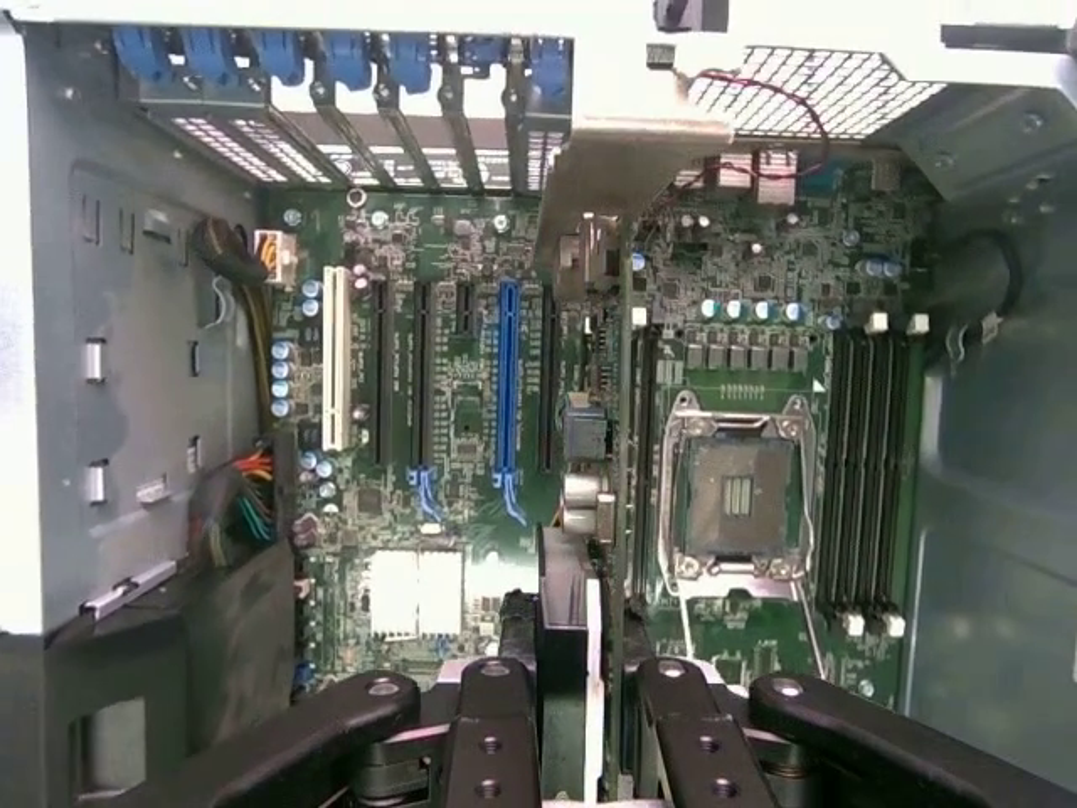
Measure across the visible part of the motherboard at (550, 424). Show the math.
Actual span ≈ 31.5 cm
Endpoints: (278, 417), (912, 434)
Apparent span = √((912 − 278)² + (434 − 417)²) = 634 px
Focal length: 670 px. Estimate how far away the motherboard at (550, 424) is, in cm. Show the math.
Distance from the camera = focal length × actual span / apparent span = 670 × 31.5 / 634 = 33.3 cm
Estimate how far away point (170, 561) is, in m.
0.249
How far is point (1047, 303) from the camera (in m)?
0.250
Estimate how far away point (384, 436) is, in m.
0.322
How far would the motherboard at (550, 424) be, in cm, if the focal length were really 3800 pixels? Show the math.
Distance from the camera = focal length × actual span / apparent span = 3800 × 31.5 / 634 = 188.8 cm
